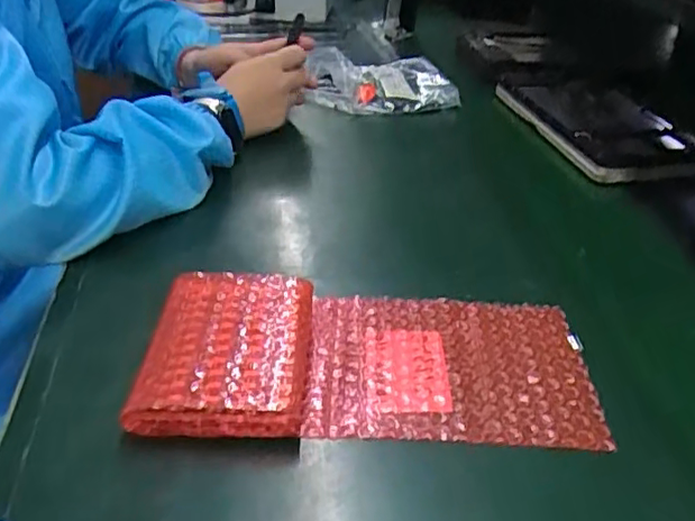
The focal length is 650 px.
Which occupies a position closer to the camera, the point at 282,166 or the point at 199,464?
the point at 199,464

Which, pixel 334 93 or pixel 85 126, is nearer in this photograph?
pixel 85 126

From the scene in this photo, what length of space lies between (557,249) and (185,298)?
30.91 inches

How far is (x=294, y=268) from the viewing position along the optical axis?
49.4cm

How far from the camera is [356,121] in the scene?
2.592 ft

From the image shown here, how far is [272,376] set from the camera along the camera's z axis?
0.371m

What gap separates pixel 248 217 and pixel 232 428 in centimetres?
26.1

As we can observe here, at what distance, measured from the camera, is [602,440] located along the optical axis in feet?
1.210

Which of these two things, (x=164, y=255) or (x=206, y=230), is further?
(x=206, y=230)

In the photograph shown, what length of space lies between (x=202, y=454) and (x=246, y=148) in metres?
0.387

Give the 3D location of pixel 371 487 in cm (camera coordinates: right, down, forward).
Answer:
(1.2, 11.9, 33.8)

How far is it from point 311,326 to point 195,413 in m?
0.107

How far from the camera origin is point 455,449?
0.361m

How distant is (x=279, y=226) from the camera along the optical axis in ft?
1.758

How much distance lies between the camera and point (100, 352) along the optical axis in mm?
415

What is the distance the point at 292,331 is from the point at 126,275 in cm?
15.3

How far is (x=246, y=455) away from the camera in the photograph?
14.37 inches

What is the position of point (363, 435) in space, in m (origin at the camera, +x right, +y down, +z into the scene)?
(0.009, 0.099, 0.367)

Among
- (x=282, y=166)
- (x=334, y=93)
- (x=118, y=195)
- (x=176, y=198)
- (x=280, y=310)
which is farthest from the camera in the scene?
(x=334, y=93)

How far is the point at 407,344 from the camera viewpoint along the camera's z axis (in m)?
0.428

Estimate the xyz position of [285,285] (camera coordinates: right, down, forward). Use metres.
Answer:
(-0.042, 0.017, 0.439)

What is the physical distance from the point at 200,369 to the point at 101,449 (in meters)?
0.068

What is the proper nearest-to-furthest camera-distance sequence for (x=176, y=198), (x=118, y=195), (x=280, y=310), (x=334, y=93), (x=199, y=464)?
(x=199, y=464) < (x=280, y=310) < (x=118, y=195) < (x=176, y=198) < (x=334, y=93)
